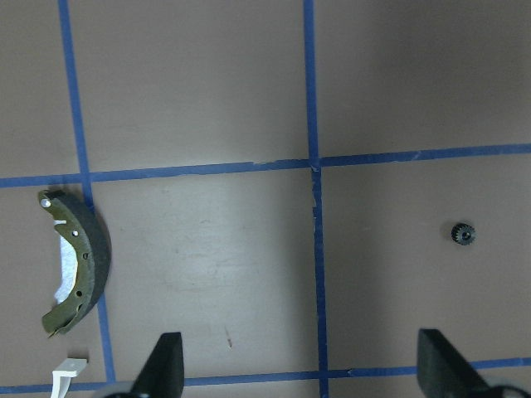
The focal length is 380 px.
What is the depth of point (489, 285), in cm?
41.7
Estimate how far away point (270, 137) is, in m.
0.394
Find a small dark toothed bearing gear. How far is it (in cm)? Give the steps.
Pixel: (463, 232)
Edge pixels: (451, 234), (475, 234)
Apparent size = 475 − 451 = 24 px
Physical size ≈ 2.4 cm
Depth = focal length × physical size / apparent size = 380 × 2.4 / 24 = 38.0 cm
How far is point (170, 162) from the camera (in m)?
0.399
